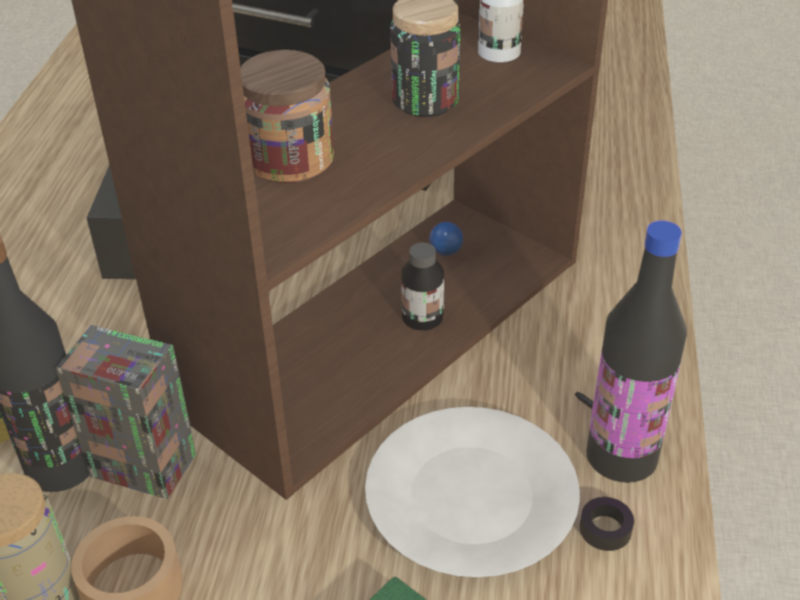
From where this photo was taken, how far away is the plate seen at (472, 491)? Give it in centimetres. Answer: 110.5
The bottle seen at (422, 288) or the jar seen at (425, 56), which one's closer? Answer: jar
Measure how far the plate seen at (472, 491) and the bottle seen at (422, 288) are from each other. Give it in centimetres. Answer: 25.0
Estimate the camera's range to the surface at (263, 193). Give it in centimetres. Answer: 101.7
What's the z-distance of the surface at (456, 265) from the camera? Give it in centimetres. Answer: 136.6
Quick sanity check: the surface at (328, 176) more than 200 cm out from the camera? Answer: No.
